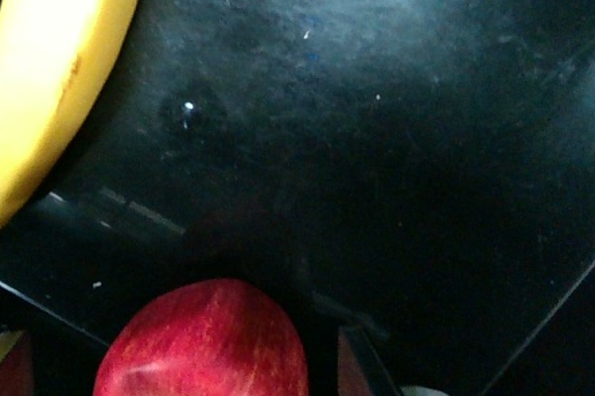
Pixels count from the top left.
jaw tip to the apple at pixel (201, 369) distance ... 1.6 cm.
